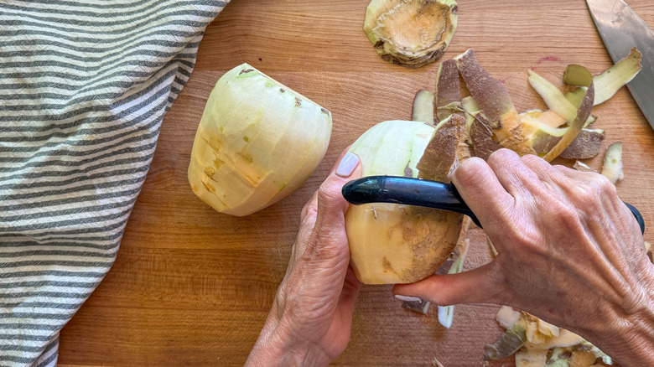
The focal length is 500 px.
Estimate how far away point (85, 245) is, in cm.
37.6
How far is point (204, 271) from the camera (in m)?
0.39
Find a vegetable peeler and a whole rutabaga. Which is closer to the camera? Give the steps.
Vegetable peeler: at (420, 193), depth ≈ 25.8 cm
Whole rutabaga: at (255, 142), depth ≈ 32.3 cm
Comparison: 25.8 < 32.3
Closer: vegetable peeler
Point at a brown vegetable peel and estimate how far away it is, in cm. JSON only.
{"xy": [494, 103], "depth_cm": 37.5}
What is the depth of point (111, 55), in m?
0.38
